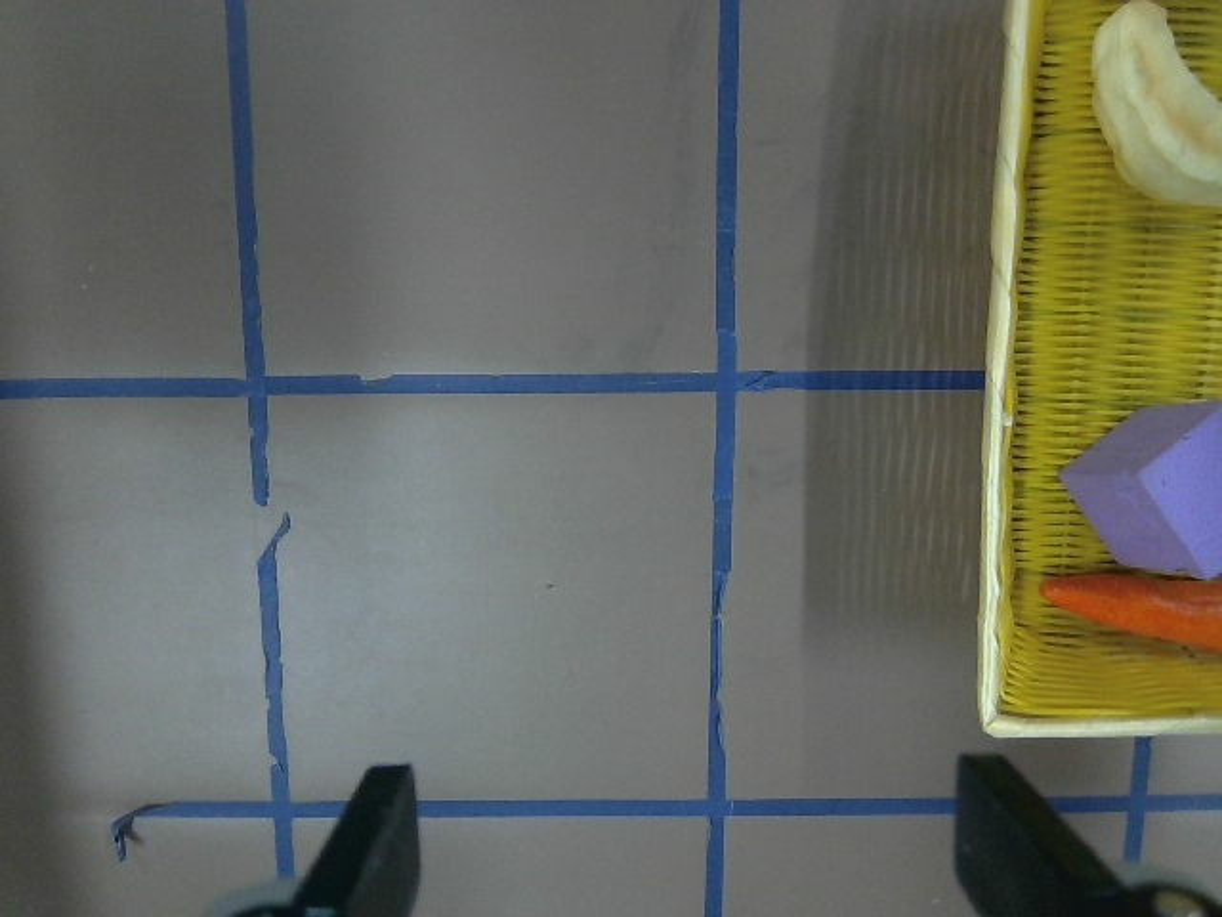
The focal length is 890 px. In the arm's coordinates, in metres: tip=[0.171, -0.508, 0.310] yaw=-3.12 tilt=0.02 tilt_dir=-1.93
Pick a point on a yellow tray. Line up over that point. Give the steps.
Yellow tray: pixel (1104, 314)
Going straight down, the gripper lands at: (639, 519)
Offset right in the picture ≈ 0.236 m
Offset up in the picture ≈ 0.101 m
Picture right, in the arm's axes = (cos(yaw), sin(yaw)) = (cos(-3.12), sin(-3.12)) = (-1.000, -0.022)
Picture up, in the arm's axes = (-sin(yaw), cos(yaw)) = (0.022, -1.000)
Move = offset right × picture right + offset up × picture up = 0.236 × (-1.000, -0.022) + 0.101 × (0.022, -1.000) = (-0.234, -0.106) m
Target = tip + move = (0.171, -0.508) + (-0.234, -0.106) = (-0.063, -0.614) m
Distance to move = √((-0.234)² + (-0.106)²) = 0.257 m
Lined up already (within 0.02 m)? 0.257 ≥ 0.02, so no
